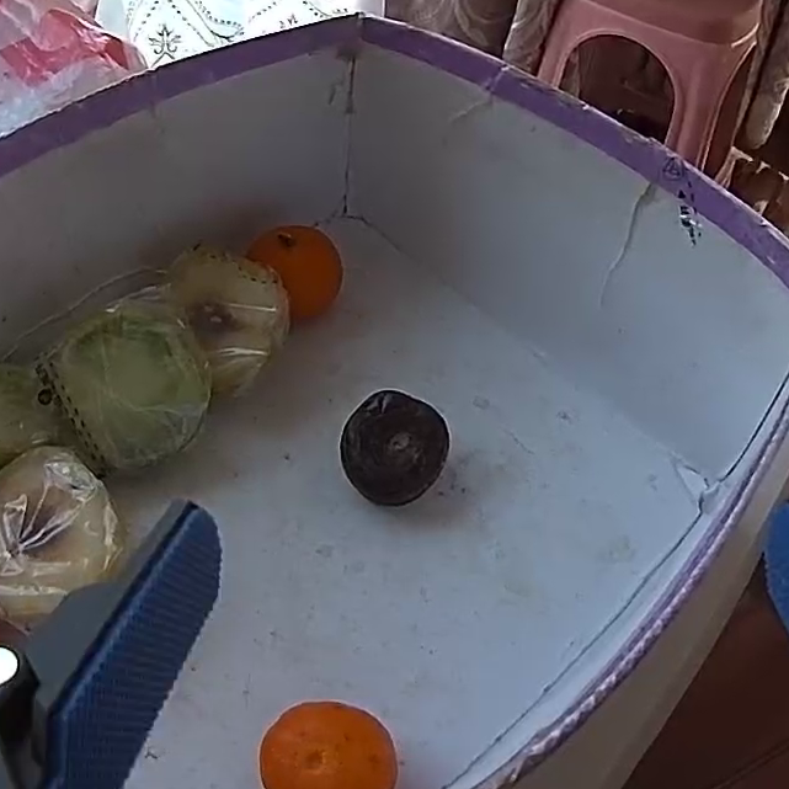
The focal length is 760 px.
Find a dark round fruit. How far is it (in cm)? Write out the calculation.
Position in the image: (392, 440)
Edge pixels: (355, 486), (433, 407)
Apparent span = √((433 − 355)² + (486 − 407)²) = 111 px
True span ≈ 4.2 cm
Depth = focal length × true span ÷ apparent span = 760 × 4.2 ÷ 111 = 28.8 cm
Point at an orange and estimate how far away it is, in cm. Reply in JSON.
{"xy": [324, 756], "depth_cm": 18.5}
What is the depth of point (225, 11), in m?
1.073
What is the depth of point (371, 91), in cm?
34.1
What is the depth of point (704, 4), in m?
1.023
